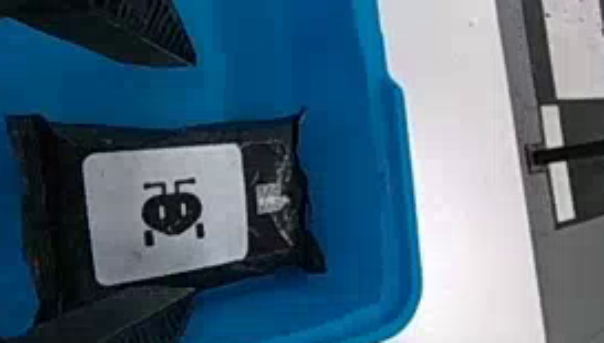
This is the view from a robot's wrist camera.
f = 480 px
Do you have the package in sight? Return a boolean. true
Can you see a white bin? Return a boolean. false
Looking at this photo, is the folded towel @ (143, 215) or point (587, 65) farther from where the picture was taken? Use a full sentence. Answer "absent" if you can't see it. absent
